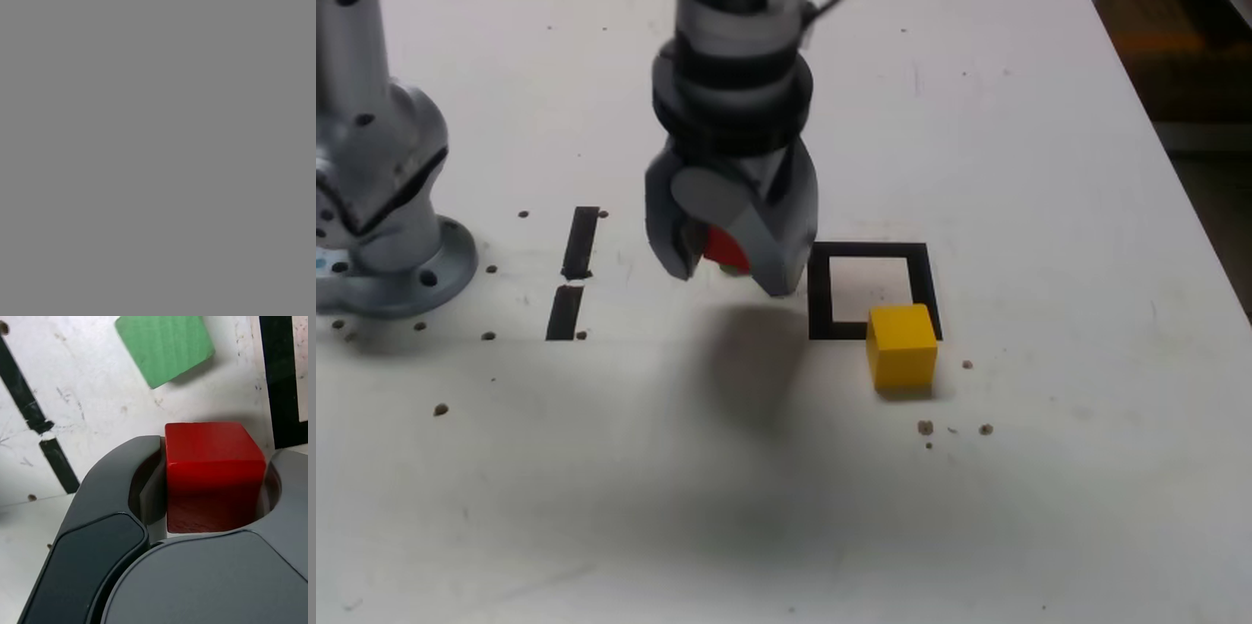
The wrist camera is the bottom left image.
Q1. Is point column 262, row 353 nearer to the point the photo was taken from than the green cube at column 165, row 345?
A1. no

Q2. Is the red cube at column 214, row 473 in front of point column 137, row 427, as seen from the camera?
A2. yes

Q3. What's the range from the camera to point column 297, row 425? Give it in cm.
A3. 17.7cm

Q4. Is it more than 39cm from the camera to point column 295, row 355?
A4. no

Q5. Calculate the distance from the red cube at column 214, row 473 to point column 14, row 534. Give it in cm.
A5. 27.9cm

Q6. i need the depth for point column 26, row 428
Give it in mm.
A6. 219mm

